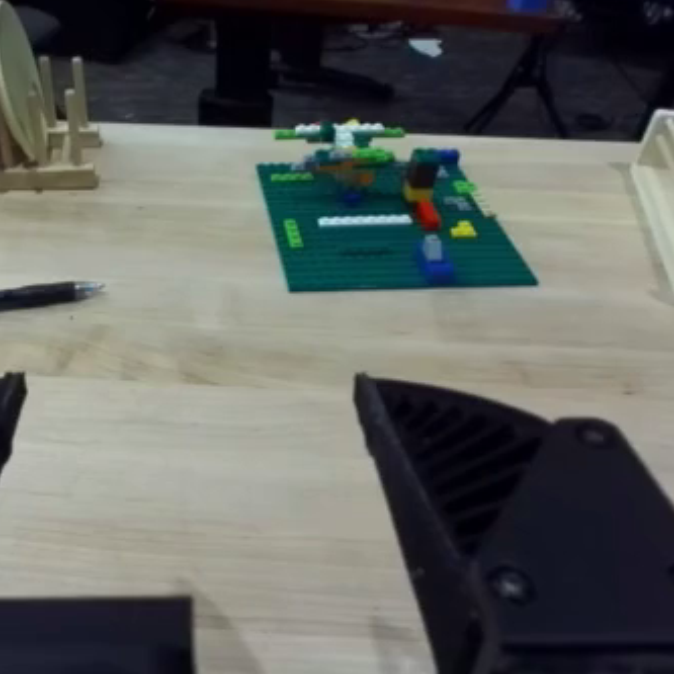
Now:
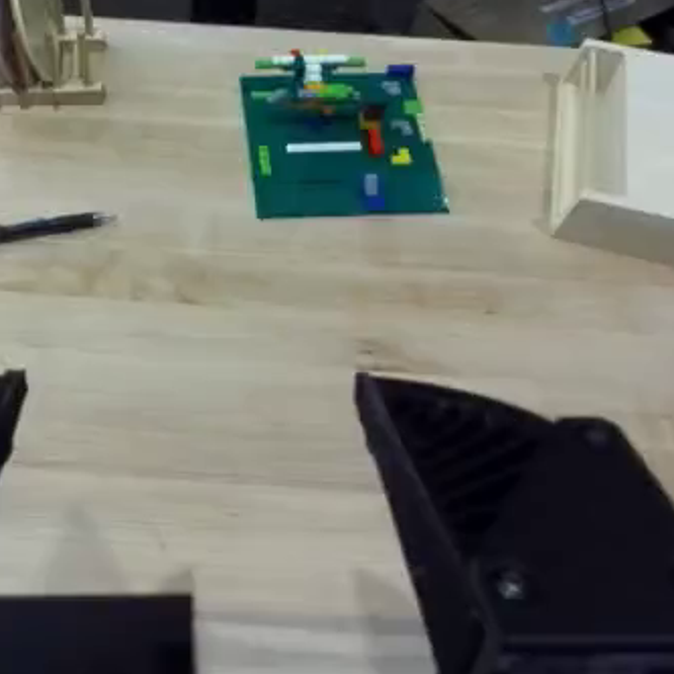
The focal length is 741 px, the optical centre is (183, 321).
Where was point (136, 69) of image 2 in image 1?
[136, 162]
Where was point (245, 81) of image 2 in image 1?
[263, 168]
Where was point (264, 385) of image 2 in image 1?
[317, 486]
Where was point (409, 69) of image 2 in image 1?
[453, 154]
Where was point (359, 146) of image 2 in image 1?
[408, 219]
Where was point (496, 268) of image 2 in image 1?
[619, 342]
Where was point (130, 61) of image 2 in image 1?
[129, 156]
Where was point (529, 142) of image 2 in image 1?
[615, 219]
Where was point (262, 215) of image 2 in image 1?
[294, 288]
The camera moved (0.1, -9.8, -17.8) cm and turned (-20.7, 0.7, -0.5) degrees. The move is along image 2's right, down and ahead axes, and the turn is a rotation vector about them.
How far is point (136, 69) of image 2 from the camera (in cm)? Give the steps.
Match in image 1: (136, 162)
Lens distortion: small
Corrected for the turn = (136, 162) rotated by (20.7, -0.7, 0.5) degrees = (121, -158)
Parallax in y = -158 - 69 = -227 px
Pixels from centre = -158 - 321 = -479 px
Depth = (focal length * move down - pixels from centre * move ahead) / parallax = (741 * (-9.8) - (-479) * (-17.8)) / (-227) = (-7261.8 - 8526.2) / (-227) = -15788 / (-227) = 69.6 cm
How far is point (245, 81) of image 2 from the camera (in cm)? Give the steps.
Match in image 1: (263, 168)
Lens distortion: small
Corrected for the turn = (263, 168) rotated by (20.7, -0.7, 0.5) degrees = (269, -147)
Parallax in y = -147 - 81 = -228 px
Pixels from centre = -147 - 321 = -468 px
Depth = (focal length * move down - pixels from centre * move ahead) / parallax = (741 * (-9.8) - (-468) * (-17.8)) / (-228) = (-7261.8 - 8330.4) / (-228) = -15592.2 / (-228) = 68.4 cm
